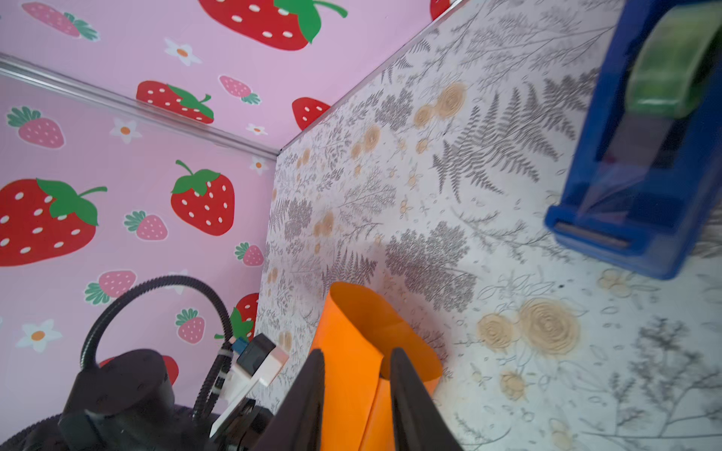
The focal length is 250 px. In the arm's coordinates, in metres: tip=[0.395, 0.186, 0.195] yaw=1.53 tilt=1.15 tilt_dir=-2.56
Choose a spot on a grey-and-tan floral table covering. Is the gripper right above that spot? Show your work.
Grey-and-tan floral table covering: pixel (419, 185)
Going straight down, the gripper lands at: (537, 340)
Offset right in the picture: about -0.091 m
Offset up in the picture: about 0.165 m
Picture right, in the arm's axes = (cos(yaw), sin(yaw)) = (cos(1.53), sin(1.53)) = (0.041, 0.999)
Picture up, in the arm's axes = (-sin(yaw), cos(yaw)) = (-0.999, 0.041)
Move = offset right * picture right + offset up * picture up = -0.091 * (0.041, 0.999) + 0.165 * (-0.999, 0.041) = (-0.169, -0.084) m
Goal = tip + move = (0.395, 0.186) + (-0.169, -0.084) = (0.226, 0.102) m
Distance to move = sqrt((-0.169)^2 + (-0.084)^2) = 0.189 m
Lined up (within 0.02 m)? 0.189 >= 0.02, so no
